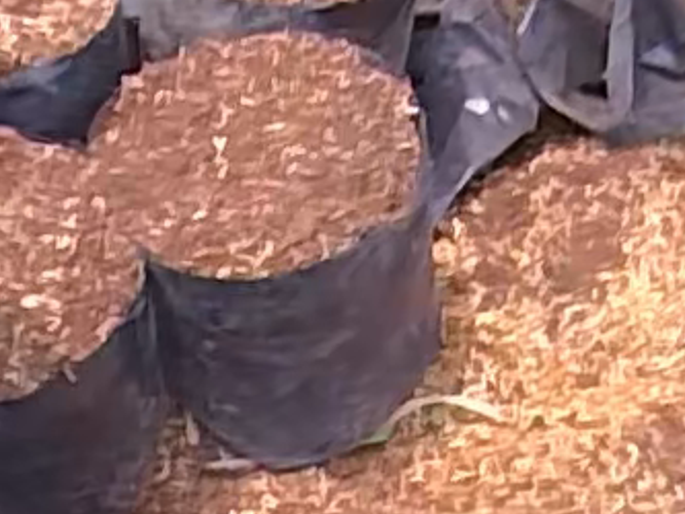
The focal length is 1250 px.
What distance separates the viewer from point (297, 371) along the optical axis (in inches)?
23.28

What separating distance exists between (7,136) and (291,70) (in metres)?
0.143

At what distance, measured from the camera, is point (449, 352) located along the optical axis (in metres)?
0.657

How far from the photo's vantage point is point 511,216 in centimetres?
74.8

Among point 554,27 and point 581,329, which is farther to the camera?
point 554,27

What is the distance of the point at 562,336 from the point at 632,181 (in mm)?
112

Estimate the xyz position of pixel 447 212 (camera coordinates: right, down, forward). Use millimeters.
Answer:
(62, -26, 751)

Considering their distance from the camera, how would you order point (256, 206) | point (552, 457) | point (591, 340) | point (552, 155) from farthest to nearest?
point (552, 155)
point (591, 340)
point (552, 457)
point (256, 206)

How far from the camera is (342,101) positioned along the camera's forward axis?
0.607 meters

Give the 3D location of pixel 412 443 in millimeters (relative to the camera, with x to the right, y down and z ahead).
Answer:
(37, 99, 659)

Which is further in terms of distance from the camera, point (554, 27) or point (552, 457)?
point (554, 27)

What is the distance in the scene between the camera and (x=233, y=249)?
21.58 inches

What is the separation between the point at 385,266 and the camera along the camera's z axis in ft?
1.854

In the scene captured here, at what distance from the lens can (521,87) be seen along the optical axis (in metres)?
0.785

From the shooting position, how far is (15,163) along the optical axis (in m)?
0.590

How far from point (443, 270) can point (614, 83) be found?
19.7 centimetres

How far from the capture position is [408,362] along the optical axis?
0.624 meters

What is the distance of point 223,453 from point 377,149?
0.197 m

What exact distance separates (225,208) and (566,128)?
0.297 meters

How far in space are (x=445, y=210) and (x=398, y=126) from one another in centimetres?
17.4

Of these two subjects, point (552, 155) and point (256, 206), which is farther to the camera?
point (552, 155)

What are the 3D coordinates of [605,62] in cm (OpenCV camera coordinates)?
(16.8, -12.4, 81.6)

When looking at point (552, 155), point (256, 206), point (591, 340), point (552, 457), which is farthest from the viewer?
point (552, 155)
